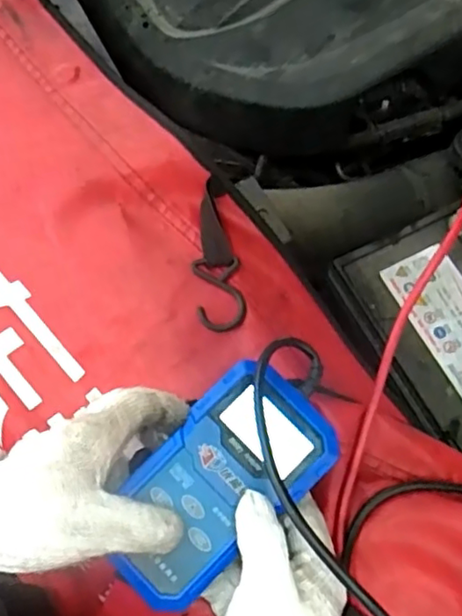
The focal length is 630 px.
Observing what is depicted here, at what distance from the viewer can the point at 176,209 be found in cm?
46.6

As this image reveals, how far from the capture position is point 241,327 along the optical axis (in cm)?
43.5

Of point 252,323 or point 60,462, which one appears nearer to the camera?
point 60,462

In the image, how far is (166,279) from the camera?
0.45m

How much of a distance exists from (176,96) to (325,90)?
17.2 cm

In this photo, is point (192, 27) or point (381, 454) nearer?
point (381, 454)

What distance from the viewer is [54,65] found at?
52.2 centimetres

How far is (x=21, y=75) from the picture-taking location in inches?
20.55

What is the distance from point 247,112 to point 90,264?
298mm

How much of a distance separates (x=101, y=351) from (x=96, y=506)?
14.1 centimetres

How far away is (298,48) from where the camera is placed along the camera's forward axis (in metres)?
0.68

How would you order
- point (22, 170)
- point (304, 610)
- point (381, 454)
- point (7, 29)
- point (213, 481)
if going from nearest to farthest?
point (304, 610) < point (213, 481) < point (381, 454) < point (22, 170) < point (7, 29)

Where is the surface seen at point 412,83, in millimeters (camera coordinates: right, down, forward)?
(186, -230, 671)

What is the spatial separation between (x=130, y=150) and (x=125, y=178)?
0.03m

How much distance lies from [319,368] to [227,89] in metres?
0.40

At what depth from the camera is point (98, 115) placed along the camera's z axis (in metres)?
0.50

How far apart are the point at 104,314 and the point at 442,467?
0.829 ft

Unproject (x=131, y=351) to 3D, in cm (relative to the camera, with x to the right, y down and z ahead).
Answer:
(-7.1, 3.2, 43.8)

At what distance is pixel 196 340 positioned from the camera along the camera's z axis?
1.419 ft

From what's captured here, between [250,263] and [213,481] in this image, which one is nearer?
[213,481]

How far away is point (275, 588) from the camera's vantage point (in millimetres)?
322

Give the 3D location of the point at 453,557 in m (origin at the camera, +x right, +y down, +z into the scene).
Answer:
(0.133, 0.150, 0.374)

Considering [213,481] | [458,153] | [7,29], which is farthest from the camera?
[458,153]
